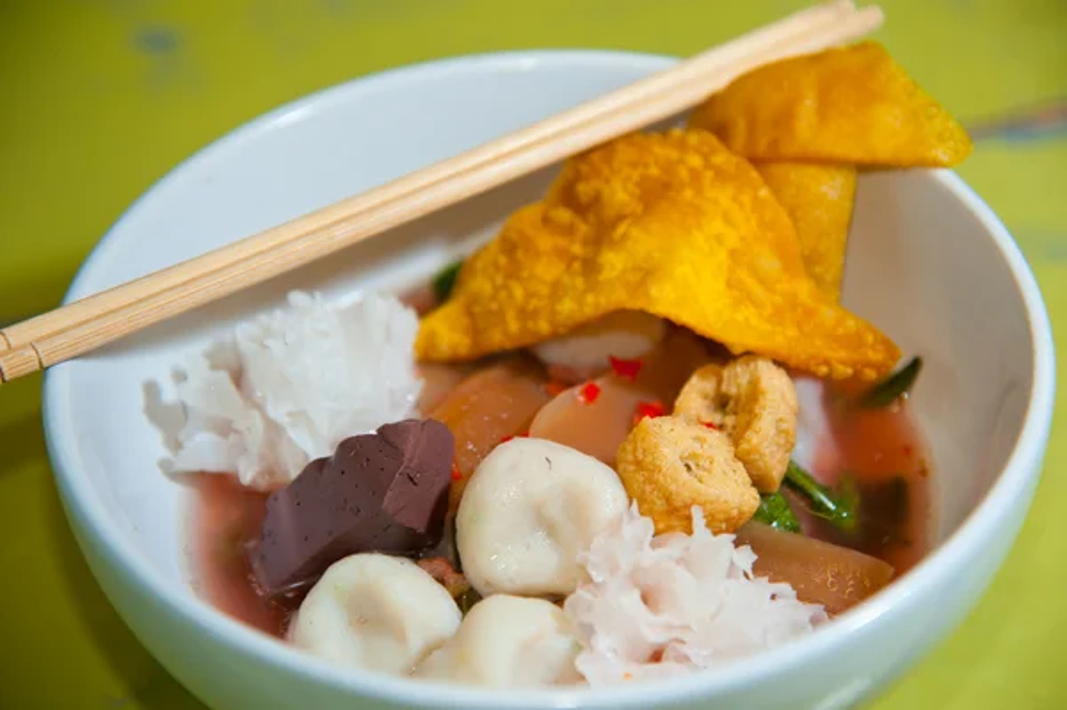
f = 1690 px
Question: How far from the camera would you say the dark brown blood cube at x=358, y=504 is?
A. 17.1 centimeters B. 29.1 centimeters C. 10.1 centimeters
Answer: B

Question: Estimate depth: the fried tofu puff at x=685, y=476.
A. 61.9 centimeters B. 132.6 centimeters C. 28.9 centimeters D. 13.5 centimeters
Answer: C

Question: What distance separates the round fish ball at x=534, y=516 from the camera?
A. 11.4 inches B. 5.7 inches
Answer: A

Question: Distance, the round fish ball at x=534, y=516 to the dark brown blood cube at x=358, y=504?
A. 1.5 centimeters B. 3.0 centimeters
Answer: B

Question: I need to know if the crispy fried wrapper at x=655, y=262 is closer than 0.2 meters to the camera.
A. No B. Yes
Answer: A

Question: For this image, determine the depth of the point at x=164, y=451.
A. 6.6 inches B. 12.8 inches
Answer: B

